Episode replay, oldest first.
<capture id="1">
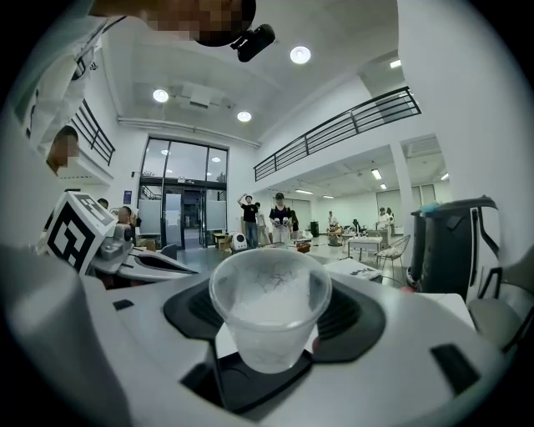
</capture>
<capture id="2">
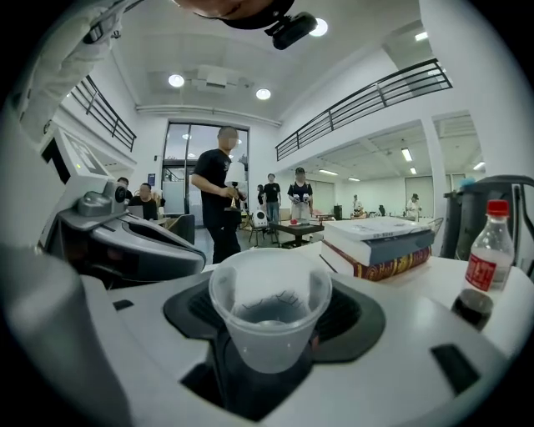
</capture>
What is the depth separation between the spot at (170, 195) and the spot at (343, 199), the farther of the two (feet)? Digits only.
8.3

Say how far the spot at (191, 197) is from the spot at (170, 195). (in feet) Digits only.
2.7

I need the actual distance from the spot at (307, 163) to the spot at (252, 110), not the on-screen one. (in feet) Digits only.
11.0

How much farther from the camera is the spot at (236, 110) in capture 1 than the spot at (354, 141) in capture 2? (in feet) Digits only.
6.7

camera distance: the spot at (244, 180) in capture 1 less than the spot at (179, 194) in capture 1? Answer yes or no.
no

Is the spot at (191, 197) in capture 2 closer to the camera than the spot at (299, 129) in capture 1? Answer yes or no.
no

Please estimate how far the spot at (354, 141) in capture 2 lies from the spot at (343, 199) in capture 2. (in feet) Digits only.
16.1

